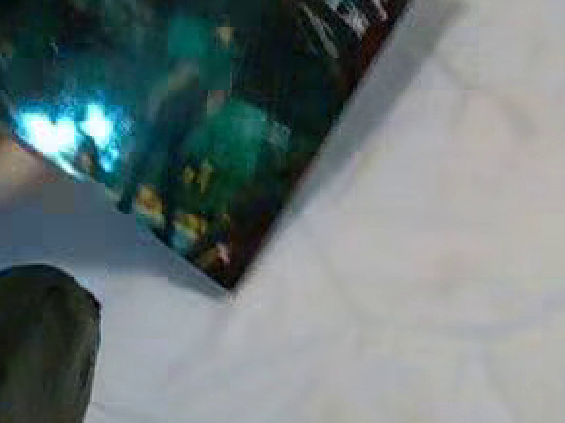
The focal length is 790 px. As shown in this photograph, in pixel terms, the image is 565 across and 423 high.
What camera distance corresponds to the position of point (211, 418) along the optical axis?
8.84 inches

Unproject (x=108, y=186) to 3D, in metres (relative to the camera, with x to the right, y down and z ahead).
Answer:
(-0.054, -0.007, 0.244)

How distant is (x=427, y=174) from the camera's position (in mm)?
284

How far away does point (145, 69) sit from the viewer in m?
0.25

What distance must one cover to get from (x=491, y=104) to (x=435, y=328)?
0.383 ft

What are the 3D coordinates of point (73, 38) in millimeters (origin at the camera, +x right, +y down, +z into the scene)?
(-64, -52, 241)

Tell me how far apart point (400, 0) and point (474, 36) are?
0.201 ft

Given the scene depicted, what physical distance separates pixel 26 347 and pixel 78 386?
0.060 feet

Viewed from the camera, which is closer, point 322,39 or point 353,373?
point 353,373

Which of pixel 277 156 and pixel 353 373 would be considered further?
pixel 277 156

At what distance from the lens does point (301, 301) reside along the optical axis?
0.809 ft

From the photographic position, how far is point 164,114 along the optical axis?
0.838ft

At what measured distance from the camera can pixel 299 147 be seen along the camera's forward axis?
0.28m

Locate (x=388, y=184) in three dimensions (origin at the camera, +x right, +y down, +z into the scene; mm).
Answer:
(37, -9, 282)

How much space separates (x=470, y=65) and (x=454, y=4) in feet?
0.18

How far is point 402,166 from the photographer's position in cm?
28.9

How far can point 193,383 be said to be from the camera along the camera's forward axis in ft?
0.76

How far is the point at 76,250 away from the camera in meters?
0.27

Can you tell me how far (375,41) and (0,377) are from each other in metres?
0.25

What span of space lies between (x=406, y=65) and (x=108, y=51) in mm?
143
